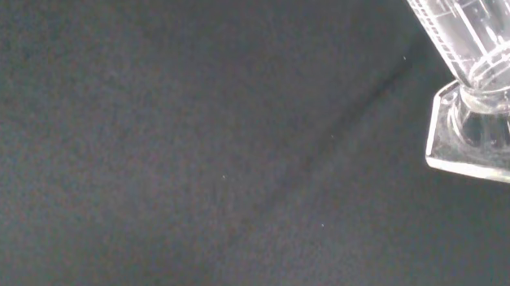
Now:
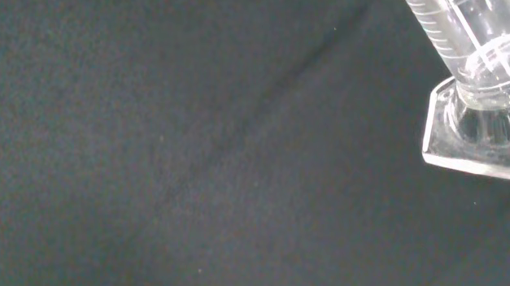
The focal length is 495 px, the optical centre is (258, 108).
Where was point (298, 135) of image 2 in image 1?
[366, 172]
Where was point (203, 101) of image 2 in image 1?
[266, 139]
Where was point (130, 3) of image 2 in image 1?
[193, 41]
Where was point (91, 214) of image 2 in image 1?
[154, 258]
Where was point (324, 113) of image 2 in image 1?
[394, 148]
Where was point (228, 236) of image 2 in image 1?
[294, 280]
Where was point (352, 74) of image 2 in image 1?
[424, 105]
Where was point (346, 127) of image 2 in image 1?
[419, 163]
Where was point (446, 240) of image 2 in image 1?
out of view
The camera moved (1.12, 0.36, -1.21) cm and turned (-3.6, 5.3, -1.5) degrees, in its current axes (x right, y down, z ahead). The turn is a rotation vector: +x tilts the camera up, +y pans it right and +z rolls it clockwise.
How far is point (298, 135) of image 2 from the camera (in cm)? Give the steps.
In image 1: (366, 172)
Lens distortion: small
With the camera's turn undone = (366, 172) rotated by (3.6, -5.3, 1.5) degrees = (317, 142)
Disparity in x = 317 − 298 = 19 px
Pixels from centre = 317 − 258 = 59 px
Depth = (focal length × move right − pixels from centre × move ahead) ÷ disparity = (495 × 1.12 − 59 × (-1.21)) ÷ 19 = (554.4 − (-71.39)) ÷ 19 = 625.79 ÷ 19 = 32.9 cm
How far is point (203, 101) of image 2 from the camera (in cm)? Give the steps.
In image 1: (266, 139)
Lens distortion: small
With the camera's turn undone = (266, 139) rotated by (3.6, -5.3, 1.5) degrees = (220, 107)
Disparity in x = 220 − 203 = 17 px
Pixels from centre = 220 − 258 = -38 px
Depth = (focal length × move right − pixels from centre × move ahead) ÷ disparity = (495 × 1.12 − (-38) × (-1.21)) ÷ 17 = (554.4 − 45.98) ÷ 17 = 508.42 ÷ 17 = 29.9 cm
